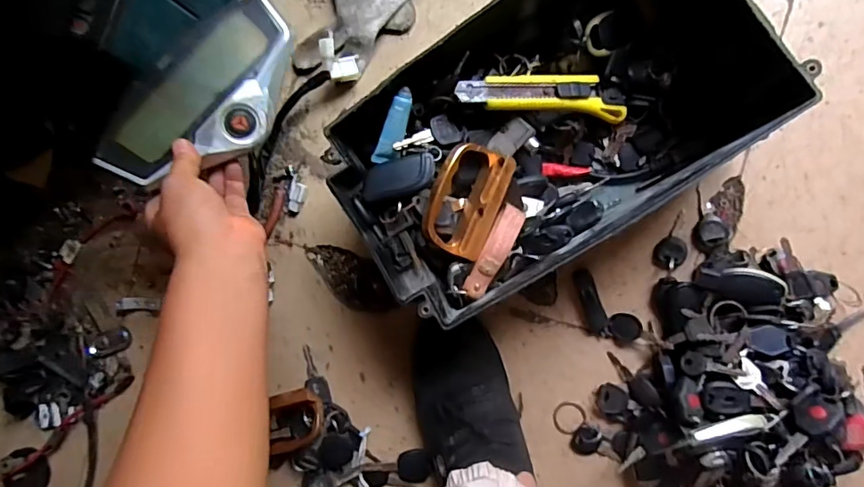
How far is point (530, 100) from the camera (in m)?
0.458
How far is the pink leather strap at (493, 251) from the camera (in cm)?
45.0
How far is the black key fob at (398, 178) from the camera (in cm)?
44.5
